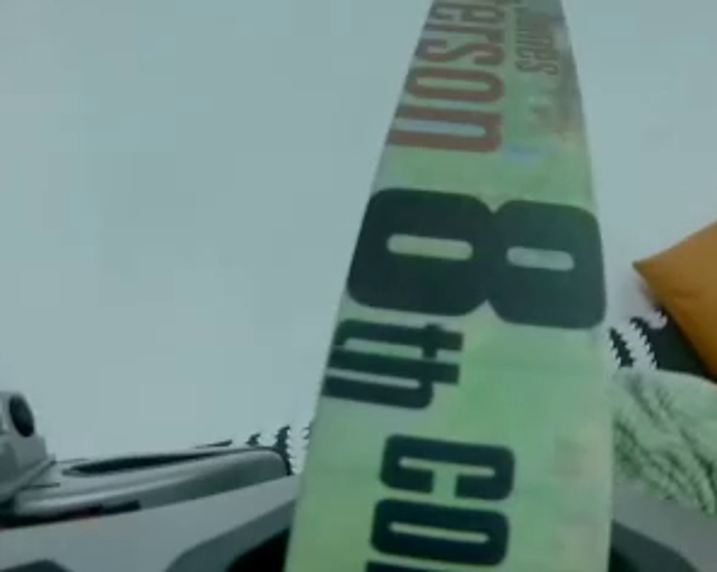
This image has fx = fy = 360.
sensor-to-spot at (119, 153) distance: 72.6 centimeters
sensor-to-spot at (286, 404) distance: 72.7 centimeters
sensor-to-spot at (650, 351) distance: 52.8 centimeters
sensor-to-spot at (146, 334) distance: 76.0 centimeters
